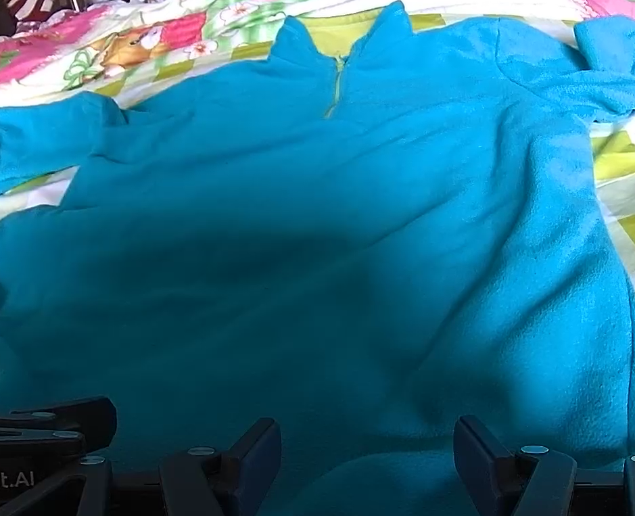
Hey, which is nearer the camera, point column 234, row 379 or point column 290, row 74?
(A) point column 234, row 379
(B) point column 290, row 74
A
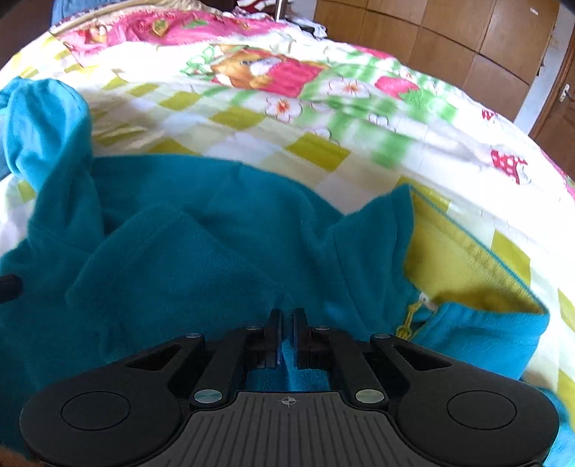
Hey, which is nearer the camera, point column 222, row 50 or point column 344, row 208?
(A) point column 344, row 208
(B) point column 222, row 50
A
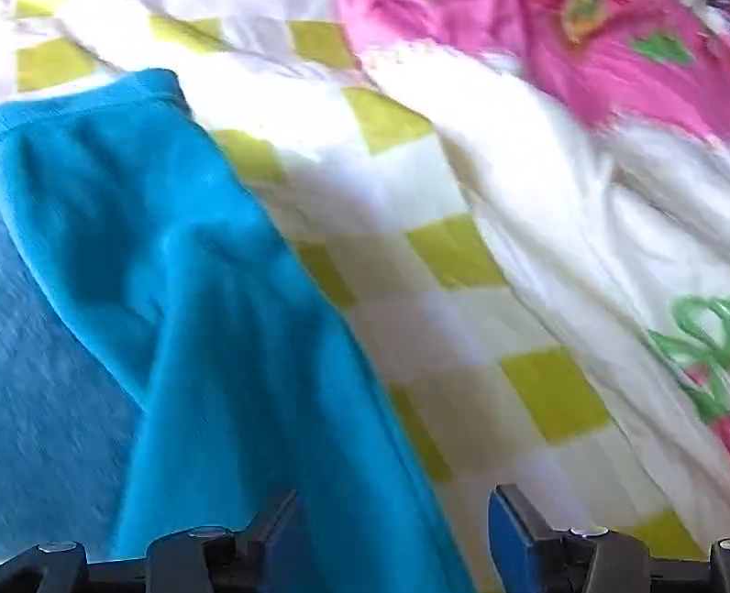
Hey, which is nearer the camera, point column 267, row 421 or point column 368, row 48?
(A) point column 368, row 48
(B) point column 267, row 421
B
